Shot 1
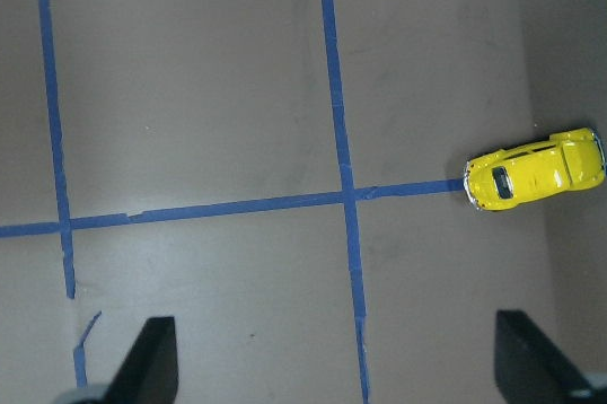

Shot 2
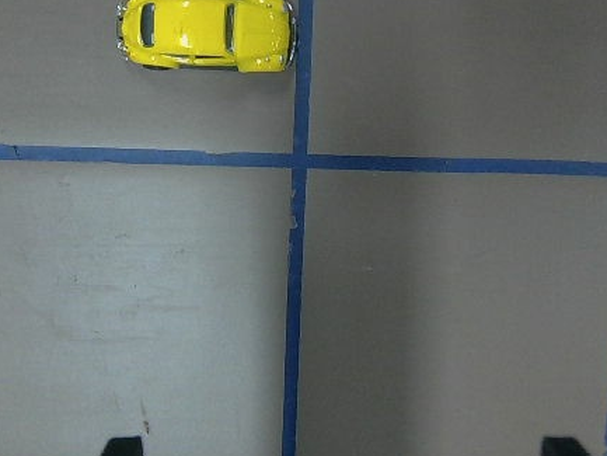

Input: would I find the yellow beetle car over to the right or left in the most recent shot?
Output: left
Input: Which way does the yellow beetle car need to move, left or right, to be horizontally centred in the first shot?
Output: left
